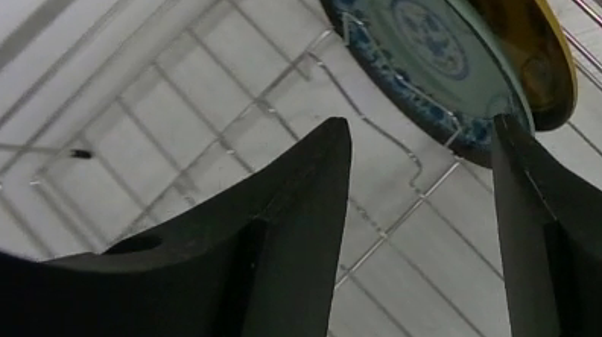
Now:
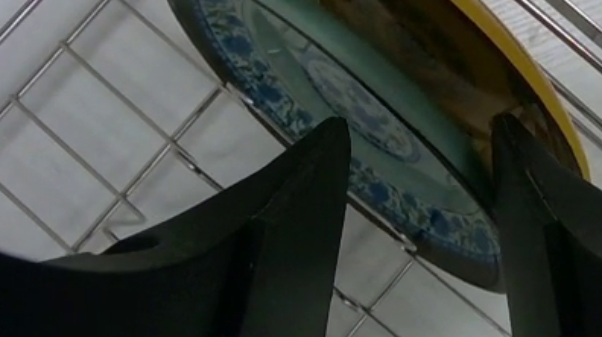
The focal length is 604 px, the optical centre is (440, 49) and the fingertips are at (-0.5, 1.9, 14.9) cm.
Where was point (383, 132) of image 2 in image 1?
[444, 55]
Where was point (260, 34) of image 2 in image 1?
out of view
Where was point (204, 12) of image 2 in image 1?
out of view
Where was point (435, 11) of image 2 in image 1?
out of view
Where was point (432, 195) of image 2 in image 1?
[476, 107]
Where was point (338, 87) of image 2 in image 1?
[416, 22]
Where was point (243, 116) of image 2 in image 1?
[340, 55]
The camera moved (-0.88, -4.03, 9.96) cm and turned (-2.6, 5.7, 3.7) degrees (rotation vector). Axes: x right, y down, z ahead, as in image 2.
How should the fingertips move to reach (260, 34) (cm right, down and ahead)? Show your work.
Match in image 1: out of view, so can't triangulate
Depth ~ 21.3 cm
Right of the camera = (x - centre x) * depth / focal length = (260 - 440) * 21.3 / 604 = -6.3 cm
Down from the camera = (y - centre y) * depth / focal length = (34 - 49) * 21.3 / 604 = -0.5 cm
From the fingertips = (right, down, depth) - fingertips = (-6.3, -0.5, 21.3) - (-0.5, 1.9, 14.9) = (-5.8, -2.4, 6.4) cm
Between the fingers? no
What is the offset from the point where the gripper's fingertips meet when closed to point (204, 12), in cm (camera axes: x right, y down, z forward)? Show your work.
Match in image 1: out of view, so can't triangulate
Depth ~ 20.5 cm
Right of the camera = (x - centre x) * depth / focal length = (204 - 440) * 20.5 / 604 = -8.0 cm
Down from the camera = (y - centre y) * depth / focal length = (12 - 49) * 20.5 / 604 = -1.3 cm
From the fingertips = (right, down, depth) - fingertips = (-8.0, -1.3, 20.5) - (-0.5, 1.9, 14.9) = (-7.5, -3.2, 5.6) cm
Between the fingers? no
